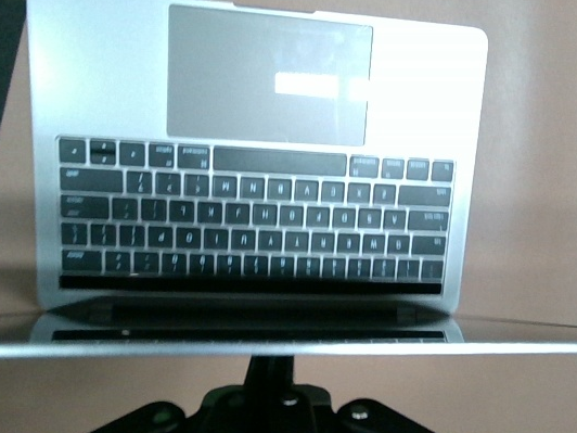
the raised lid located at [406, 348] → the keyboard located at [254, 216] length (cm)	14.3
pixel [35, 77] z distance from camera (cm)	26.7
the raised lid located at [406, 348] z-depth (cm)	29.7
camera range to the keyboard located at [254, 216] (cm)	29.3
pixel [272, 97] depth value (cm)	28.2
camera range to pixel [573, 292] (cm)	33.1
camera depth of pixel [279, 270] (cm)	30.2
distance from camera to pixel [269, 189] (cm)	29.1
